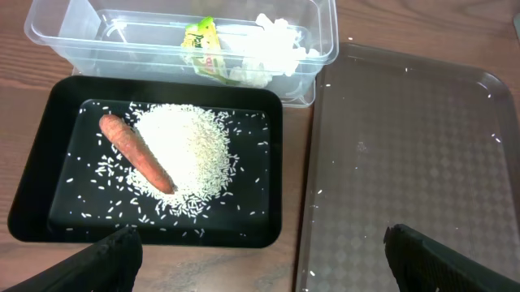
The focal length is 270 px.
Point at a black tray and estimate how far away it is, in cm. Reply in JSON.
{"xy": [47, 208], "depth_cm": 29.4}
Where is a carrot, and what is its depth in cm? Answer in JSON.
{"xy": [119, 134], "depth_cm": 30.9}
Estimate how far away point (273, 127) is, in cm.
34.9
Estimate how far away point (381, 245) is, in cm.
31.7
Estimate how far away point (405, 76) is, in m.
0.406
